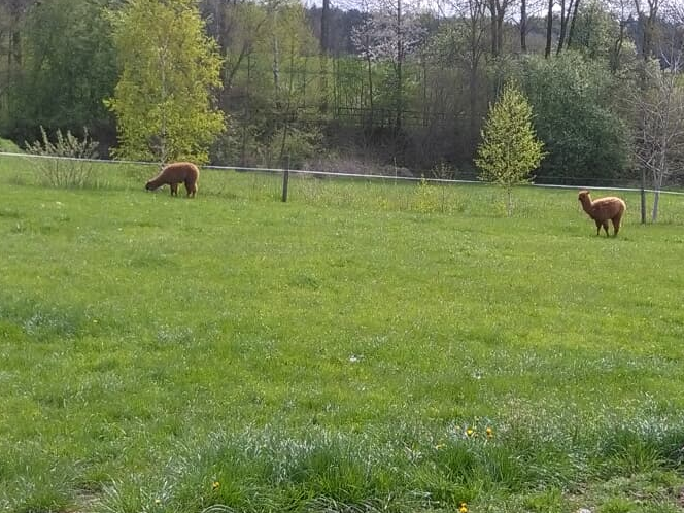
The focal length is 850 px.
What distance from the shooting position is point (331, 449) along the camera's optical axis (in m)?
4.88

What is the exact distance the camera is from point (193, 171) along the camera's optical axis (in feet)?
77.7

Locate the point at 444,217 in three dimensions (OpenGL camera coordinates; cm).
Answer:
(278, 105, -2290)

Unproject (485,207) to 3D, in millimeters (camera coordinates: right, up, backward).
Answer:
(4515, 1535, -26473)

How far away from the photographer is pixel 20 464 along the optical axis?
518 centimetres

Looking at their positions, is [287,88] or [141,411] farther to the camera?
[287,88]

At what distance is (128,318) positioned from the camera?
9.63 m

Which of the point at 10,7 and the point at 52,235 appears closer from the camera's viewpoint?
the point at 52,235

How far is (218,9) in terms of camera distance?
49384 mm

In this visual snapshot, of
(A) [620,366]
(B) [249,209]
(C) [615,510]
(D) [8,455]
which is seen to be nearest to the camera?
(C) [615,510]

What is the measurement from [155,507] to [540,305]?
26.8ft

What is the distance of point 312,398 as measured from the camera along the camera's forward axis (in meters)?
7.07

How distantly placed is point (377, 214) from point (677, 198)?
52.8 ft

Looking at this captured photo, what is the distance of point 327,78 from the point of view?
5024 centimetres

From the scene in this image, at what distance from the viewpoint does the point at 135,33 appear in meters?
29.5

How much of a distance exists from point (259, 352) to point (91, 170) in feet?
55.6

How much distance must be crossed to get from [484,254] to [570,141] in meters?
28.8

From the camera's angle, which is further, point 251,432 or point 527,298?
point 527,298

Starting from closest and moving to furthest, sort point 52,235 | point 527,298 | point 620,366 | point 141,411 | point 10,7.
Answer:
point 141,411 → point 620,366 → point 527,298 → point 52,235 → point 10,7

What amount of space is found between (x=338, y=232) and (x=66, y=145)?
1476cm

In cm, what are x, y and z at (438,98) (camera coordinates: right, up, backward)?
(550, 900, -4821)

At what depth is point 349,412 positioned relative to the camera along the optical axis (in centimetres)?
668

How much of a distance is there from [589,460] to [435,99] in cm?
4453
